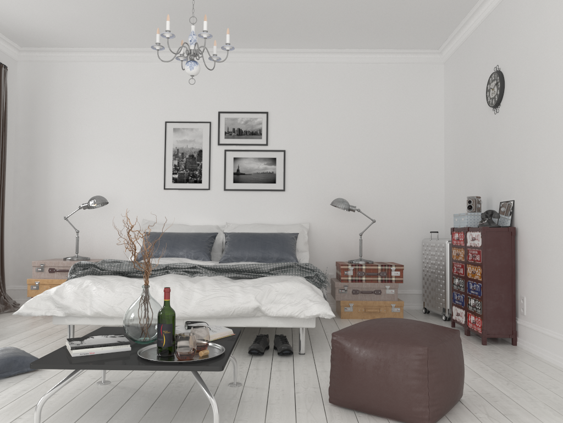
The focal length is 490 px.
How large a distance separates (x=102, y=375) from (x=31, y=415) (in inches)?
20.2

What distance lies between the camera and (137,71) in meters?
5.83

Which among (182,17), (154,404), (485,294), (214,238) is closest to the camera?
(154,404)

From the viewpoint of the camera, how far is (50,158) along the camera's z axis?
580 centimetres

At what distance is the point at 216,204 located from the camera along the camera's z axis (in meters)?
5.75

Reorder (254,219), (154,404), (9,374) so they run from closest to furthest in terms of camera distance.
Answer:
(154,404) → (9,374) → (254,219)

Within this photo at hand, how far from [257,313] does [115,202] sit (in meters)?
3.09

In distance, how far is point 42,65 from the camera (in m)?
5.85

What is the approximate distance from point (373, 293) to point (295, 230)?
112cm

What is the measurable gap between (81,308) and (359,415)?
205cm

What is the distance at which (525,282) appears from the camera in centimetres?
377

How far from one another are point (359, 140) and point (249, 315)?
10.1 ft

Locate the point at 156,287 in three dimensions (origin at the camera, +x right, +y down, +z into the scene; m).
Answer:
(-0.89, 0.54, 3.45)

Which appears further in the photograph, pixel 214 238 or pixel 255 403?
pixel 214 238

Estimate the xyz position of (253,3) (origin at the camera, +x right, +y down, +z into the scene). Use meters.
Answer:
(-0.26, -1.96, 4.59)

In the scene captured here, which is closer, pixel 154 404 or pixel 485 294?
pixel 154 404

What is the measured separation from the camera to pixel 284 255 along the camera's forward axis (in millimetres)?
5022

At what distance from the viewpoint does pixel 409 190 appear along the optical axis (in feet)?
18.8

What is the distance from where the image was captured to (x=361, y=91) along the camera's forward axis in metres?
5.79

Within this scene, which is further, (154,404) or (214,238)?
(214,238)

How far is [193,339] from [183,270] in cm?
179

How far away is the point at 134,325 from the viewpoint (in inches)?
92.6

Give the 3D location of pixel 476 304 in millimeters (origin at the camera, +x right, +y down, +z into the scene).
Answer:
(1601, 761, 4004)
